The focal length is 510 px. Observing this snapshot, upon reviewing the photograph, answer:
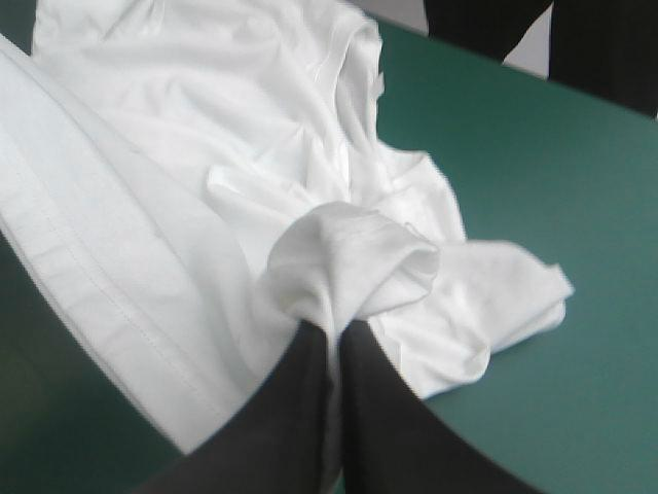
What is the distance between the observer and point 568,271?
0.340 metres

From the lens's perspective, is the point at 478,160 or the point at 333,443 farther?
the point at 478,160

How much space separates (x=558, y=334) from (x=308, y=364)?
27.5 cm

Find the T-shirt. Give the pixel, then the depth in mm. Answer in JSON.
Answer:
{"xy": [196, 135], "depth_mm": 361}

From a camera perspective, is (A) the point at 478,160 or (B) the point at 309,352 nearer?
(B) the point at 309,352

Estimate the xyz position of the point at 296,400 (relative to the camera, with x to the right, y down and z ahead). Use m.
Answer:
(-0.005, 0.029, 0.083)

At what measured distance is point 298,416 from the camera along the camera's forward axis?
0.079 meters

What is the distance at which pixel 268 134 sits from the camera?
1.211 ft

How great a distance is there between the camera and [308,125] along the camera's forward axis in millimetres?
375

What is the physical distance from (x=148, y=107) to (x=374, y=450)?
13.77 inches

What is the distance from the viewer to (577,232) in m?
0.352

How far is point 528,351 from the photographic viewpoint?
12.51 inches

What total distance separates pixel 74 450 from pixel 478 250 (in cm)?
27.4

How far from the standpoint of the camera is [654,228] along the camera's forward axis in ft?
1.152

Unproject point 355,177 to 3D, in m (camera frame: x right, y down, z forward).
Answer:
(0.019, -0.032, 0.361)

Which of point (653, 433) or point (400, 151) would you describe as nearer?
point (653, 433)

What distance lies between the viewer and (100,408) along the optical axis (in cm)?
31.2

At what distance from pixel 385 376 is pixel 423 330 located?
22.3 cm
